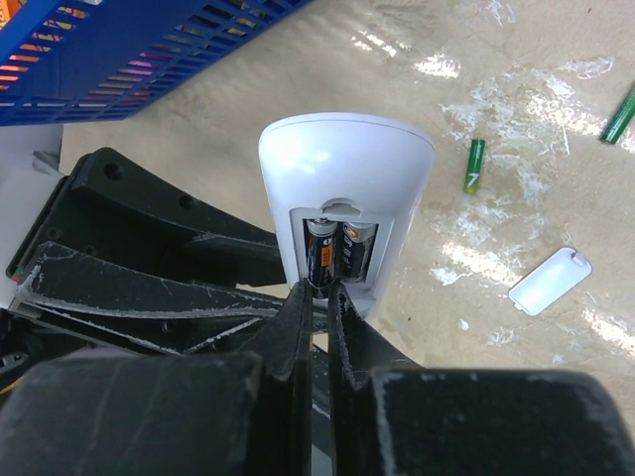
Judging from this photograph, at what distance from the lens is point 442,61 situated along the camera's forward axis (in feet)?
1.02

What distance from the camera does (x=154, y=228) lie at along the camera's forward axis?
0.579 ft

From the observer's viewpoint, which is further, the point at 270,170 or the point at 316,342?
the point at 316,342

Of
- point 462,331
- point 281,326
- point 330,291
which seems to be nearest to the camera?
point 281,326

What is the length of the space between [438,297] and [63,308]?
0.29 m

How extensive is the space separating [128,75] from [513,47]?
1.087 ft

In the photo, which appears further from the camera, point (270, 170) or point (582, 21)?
point (582, 21)

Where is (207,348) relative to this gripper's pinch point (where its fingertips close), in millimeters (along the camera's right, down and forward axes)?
(-57, 34, 43)

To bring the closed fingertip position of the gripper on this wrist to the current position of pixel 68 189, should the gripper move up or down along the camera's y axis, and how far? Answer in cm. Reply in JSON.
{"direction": "up", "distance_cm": 4.0}

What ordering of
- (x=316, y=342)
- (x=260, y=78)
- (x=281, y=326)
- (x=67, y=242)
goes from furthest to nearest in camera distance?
(x=316, y=342)
(x=260, y=78)
(x=67, y=242)
(x=281, y=326)

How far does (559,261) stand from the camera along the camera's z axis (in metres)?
0.30

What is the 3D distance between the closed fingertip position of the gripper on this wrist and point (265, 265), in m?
0.05

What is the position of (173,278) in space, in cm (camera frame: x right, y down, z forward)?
(-7.5, 1.7, 19.1)

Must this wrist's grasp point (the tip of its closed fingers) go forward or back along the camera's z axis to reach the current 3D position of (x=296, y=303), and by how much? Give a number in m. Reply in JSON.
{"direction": "back", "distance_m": 0.032}

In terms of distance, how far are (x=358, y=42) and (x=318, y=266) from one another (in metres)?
0.28

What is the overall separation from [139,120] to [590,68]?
18.19 inches

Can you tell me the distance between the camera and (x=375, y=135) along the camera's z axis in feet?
0.30

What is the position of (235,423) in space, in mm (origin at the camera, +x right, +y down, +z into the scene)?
(-7, 15, 32)

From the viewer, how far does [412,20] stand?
1.035ft

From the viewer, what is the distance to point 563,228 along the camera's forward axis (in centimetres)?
29.7

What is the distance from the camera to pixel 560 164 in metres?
0.29

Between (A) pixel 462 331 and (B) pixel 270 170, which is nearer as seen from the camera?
(B) pixel 270 170

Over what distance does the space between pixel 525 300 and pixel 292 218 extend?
0.901ft

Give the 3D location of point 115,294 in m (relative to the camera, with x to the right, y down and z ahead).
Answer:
(-0.081, 0.019, 0.149)

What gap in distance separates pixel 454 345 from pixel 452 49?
25.2 centimetres

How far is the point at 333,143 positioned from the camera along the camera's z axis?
93 mm

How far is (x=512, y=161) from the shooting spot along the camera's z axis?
304 mm
